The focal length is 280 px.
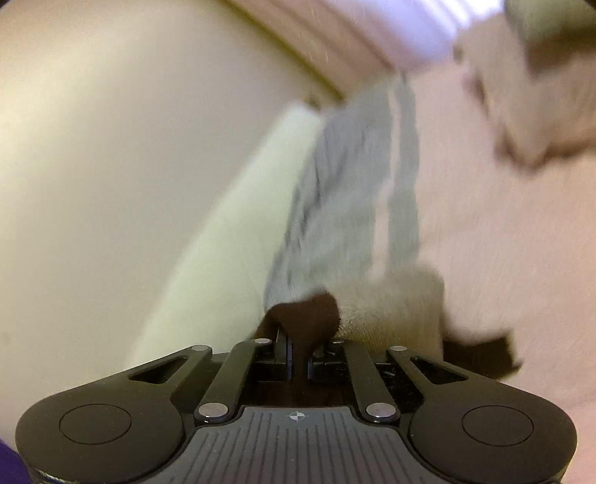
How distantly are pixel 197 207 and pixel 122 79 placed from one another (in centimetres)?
58.0

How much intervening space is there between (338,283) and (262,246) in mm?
275

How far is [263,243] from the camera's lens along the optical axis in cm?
72.9

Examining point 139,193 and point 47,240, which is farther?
point 139,193

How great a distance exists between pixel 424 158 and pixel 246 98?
81.2cm

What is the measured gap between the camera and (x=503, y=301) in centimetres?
25.5

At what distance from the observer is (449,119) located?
0.514 meters

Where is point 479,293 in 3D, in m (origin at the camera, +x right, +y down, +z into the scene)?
(0.225, 0.059, 0.289)

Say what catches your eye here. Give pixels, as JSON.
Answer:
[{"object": "dark brown garment", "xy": [309, 316]}, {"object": "light grey-beige cloth", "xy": [393, 304]}]

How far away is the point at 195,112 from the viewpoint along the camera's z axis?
2.903ft

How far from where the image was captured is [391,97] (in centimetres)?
80.6

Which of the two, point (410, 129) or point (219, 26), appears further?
point (219, 26)

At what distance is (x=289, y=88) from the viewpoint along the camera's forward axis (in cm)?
124.0

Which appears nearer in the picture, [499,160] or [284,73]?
[499,160]

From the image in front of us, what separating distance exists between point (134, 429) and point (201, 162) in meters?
0.901

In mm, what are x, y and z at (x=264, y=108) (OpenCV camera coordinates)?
(-136, -567, 1090)

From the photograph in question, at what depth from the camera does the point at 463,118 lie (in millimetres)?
478

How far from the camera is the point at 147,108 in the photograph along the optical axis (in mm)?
772
